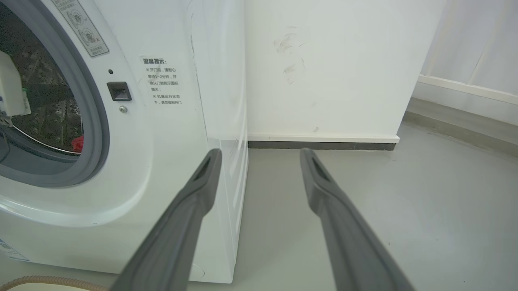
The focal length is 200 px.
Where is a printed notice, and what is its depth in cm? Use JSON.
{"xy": [160, 77], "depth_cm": 19.6}
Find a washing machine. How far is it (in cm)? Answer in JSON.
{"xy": [123, 100], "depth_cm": 23.1}
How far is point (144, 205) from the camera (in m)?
0.307
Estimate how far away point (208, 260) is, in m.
0.398
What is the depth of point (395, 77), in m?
0.754
